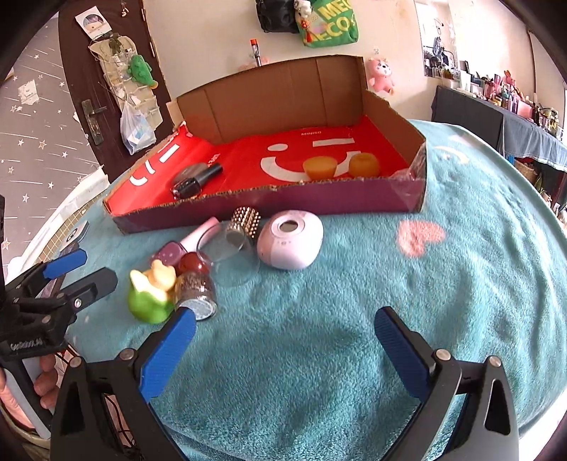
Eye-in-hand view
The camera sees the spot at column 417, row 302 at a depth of 5 inches.
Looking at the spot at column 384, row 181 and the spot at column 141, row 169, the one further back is the spot at column 141, row 169.
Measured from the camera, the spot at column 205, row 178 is 10 inches away.
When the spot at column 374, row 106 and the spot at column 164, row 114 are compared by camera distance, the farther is the spot at column 164, row 114.
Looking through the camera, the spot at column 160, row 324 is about 6 inches away.
